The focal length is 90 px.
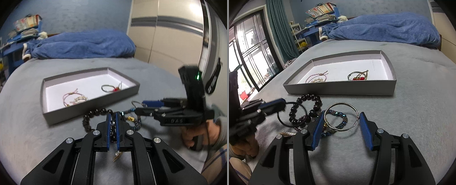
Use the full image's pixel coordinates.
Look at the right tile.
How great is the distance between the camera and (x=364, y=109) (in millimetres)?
147

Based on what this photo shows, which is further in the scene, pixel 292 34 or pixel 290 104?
pixel 292 34

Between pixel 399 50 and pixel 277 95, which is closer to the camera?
pixel 277 95

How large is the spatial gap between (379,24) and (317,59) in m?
0.803

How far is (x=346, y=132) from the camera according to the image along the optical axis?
4.84 inches

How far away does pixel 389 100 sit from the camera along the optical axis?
147 mm

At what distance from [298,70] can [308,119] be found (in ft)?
0.726

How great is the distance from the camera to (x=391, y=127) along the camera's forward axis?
109mm

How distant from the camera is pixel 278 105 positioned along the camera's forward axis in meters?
0.115

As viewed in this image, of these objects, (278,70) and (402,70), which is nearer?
(402,70)

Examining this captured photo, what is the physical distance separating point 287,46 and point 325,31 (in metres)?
1.279

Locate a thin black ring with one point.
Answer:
(291, 114)

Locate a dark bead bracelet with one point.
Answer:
[314, 108]

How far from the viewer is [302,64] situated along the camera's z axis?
454mm

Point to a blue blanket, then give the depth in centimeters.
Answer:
(385, 30), 59.2 centimeters

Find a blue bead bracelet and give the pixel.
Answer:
(342,123)

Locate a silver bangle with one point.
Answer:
(341, 117)

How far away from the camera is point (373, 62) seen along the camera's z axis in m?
0.265

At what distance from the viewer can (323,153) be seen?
102mm

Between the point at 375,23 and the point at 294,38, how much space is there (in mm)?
1885

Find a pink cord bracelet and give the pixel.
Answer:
(319, 76)

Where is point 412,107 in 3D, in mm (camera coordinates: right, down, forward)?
(129, 26, 119)

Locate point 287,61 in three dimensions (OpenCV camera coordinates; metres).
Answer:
(-1.245, -0.744, 1.630)
